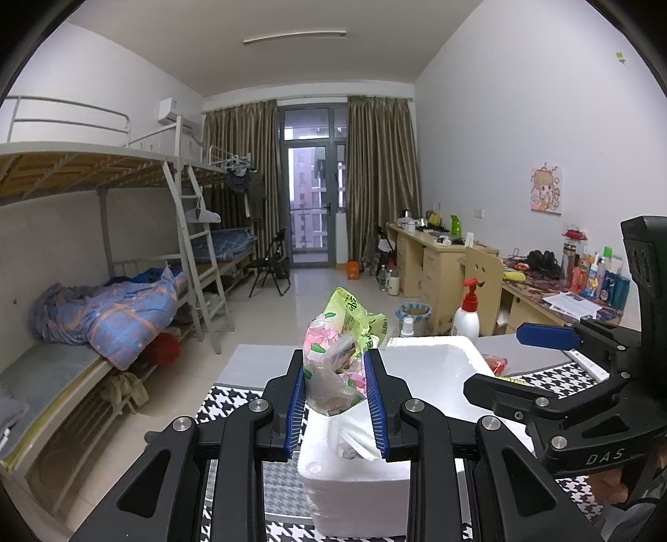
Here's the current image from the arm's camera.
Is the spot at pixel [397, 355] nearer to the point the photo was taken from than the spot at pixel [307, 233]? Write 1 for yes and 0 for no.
1
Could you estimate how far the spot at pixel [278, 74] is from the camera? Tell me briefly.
Roughly 2.70 meters from the viewpoint.
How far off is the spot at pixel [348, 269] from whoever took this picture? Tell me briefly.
3.46 meters, roughly.
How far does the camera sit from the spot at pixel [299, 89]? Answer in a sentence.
It's 3.01 meters away.
